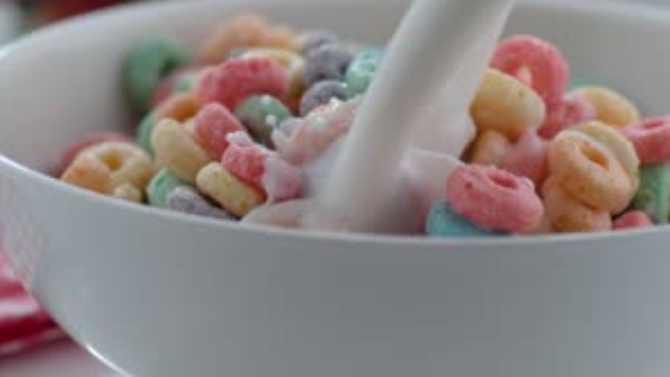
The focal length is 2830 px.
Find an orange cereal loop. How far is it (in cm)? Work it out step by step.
Position in the image: (244, 37)
Edge pixels: (201, 46), (289, 30)
Size in pixels = √((289 - 201)² + (46 - 30)²) = 89 px
True size ≈ 1.6 cm
Depth = focal length × true size / size in pixels = 2830 × 1.6 / 89 = 50.9 cm
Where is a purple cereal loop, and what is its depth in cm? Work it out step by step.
Position in the image: (192, 204)
Edge pixels: (168, 195), (233, 217)
Size in pixels = √((233 - 168)² + (217 - 195)²) = 69 px
True size ≈ 1.1 cm
Depth = focal length × true size / size in pixels = 2830 × 1.1 / 69 = 45.1 cm
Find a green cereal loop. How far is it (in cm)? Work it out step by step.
Position in the image: (150, 68)
Edge pixels: (127, 98), (172, 39)
Size in pixels = √((172 - 127)² + (98 - 39)²) = 74 px
True size ≈ 1.3 cm
Depth = focal length × true size / size in pixels = 2830 × 1.3 / 74 = 49.7 cm
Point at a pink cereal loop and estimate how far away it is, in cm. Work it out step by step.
Position in the image: (495, 199)
Edge pixels: (447, 181), (540, 217)
Size in pixels = √((540 - 447)² + (217 - 181)²) = 100 px
True size ≈ 1.4 cm
Depth = focal length × true size / size in pixels = 2830 × 1.4 / 100 = 39.6 cm
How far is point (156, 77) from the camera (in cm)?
49.6
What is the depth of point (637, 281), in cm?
40.1
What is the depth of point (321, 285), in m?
0.398
